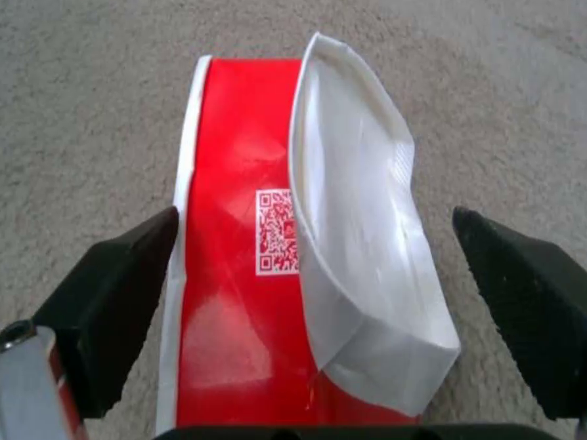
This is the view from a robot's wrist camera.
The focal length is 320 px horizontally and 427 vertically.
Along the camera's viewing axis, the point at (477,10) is 22.6 cm out.
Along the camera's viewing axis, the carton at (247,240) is 12.0 cm out.
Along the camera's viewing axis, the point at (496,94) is 19.7 cm out.
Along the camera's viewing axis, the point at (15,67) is 16.5 cm out.
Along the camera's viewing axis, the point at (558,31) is 22.6 cm out.
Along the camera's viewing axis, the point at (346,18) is 20.9 cm out.
